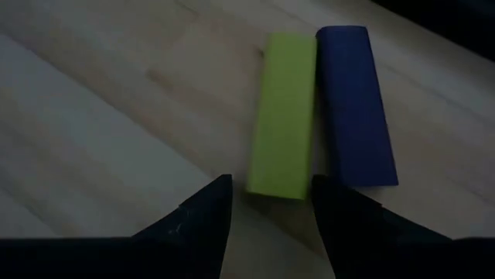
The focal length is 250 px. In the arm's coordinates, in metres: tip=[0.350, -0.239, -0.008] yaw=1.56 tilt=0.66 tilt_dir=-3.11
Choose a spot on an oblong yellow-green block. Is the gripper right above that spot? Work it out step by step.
Oblong yellow-green block: pixel (284, 116)
Spot straight below the gripper: (273, 184)
Error right in the picture ~ 0.005 m
Error up in the picture ~ 0.026 m
Picture right, in the arm's axes = (cos(yaw), sin(yaw)) = (cos(1.56), sin(1.56)) = (0.011, 1.000)
Picture up, in the arm's axes = (-sin(yaw), cos(yaw)) = (-1.000, 0.011)
Move = error right * picture right + error up * picture up = 0.005 * (0.011, 1.000) + 0.026 * (-1.000, 0.011) = (-0.026, 0.005) m
New position = tip + move = (0.350, -0.239) + (-0.026, 0.005) = (0.324, -0.234) m
Distance to move = sqrt((-0.026)**2 + 0.005**2) = 0.026 m
Lined up (within 0.02 m)? 0.026 >= 0.02, so no
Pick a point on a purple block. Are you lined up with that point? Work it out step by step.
Purple block: pixel (355, 105)
Spot straight below the gripper: (273, 184)
Error right in the picture ~ 0.036 m
Error up in the picture ~ 0.031 m
Picture right, in the arm's axes = (cos(yaw), sin(yaw)) = (cos(1.56), sin(1.56)) = (0.011, 1.000)
Picture up, in the arm's axes = (-sin(yaw), cos(yaw)) = (-1.000, 0.011)
Move = error right * picture right + error up * picture up = 0.036 * (0.011, 1.000) + 0.031 * (-1.000, 0.011) = (-0.031, 0.036) m
New position = tip + move = (0.350, -0.239) + (-0.031, 0.036) = (0.319, -0.203) m
Distance to move = sqrt((-0.031)**2 + 0.036**2) = 0.048 m
Lined up (within 0.02 m)? 0.048 >= 0.02, so no
